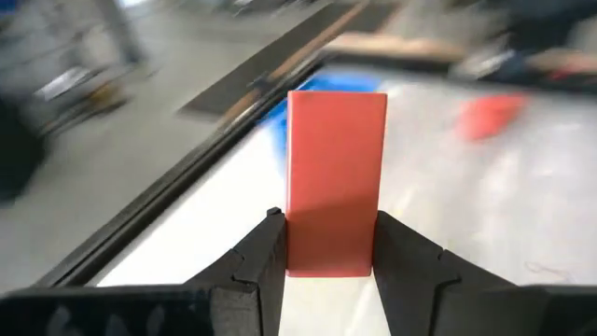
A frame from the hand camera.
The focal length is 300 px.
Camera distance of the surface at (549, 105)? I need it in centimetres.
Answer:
46 cm
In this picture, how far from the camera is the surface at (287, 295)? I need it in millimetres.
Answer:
296 mm
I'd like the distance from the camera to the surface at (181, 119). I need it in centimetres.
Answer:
221 cm
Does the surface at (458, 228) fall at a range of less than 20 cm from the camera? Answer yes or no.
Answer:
No
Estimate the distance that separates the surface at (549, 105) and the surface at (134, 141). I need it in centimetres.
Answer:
224 cm
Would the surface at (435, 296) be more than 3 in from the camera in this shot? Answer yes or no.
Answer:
No
